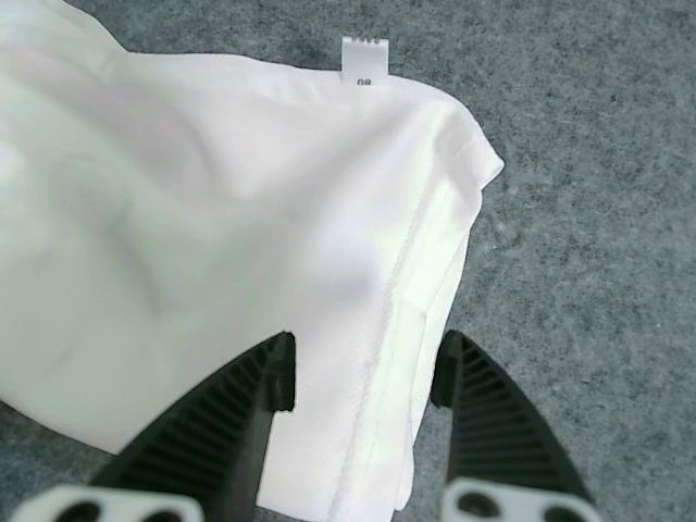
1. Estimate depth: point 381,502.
160 mm
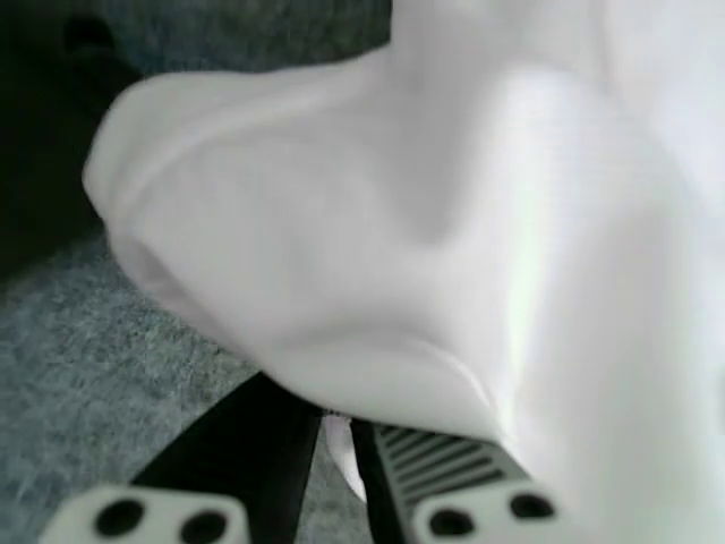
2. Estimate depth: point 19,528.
140 mm
